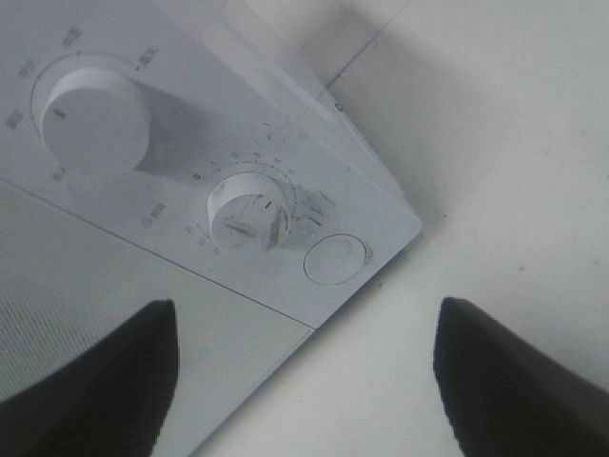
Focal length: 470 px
Depth-wise, point (9,409) or the round button at (335,259): which comes first?
point (9,409)

Depth-wise, point (564,60) or point (408,26): which comes first?
point (564,60)

Depth-wise, point (266,20) or point (569,267): which comes first?
point (569,267)

How far away does point (480,307) sit from the point where this was shot?
0.237 m

Compute the depth of point (588,222) in camera coordinates.
0.218 m

